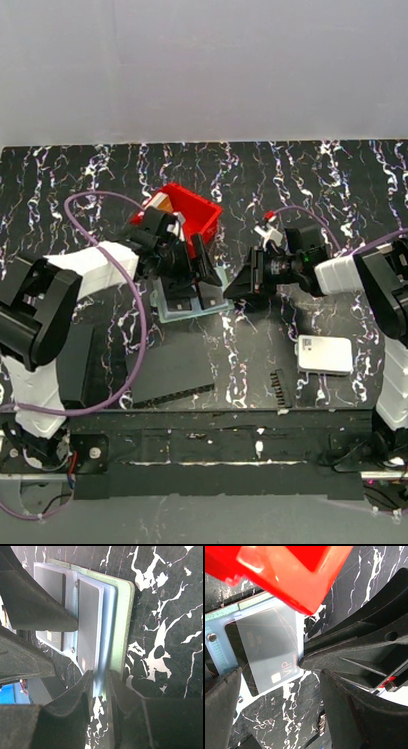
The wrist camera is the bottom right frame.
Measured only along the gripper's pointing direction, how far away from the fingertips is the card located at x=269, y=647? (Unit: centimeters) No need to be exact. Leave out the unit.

2

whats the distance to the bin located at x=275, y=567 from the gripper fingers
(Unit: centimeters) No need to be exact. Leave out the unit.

12

